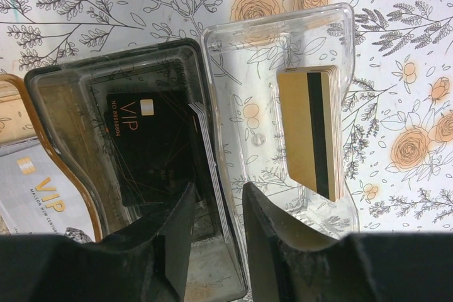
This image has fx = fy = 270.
(1) How far are the gripper fingertips from the dark VIP card seen at column 147, row 116?
1. 37 mm
2. 77 mm
Solution: 2
(2) Along the gripper's pointing direction, how far is the fingertip plane from the light grey VIP card seen at column 38, row 197?
Solution: 16 mm
(3) How far to the side of the end effector does the light grey VIP card seen at column 38, row 197 lie?
1. left: 127 mm
2. right: 127 mm
Solution: 1
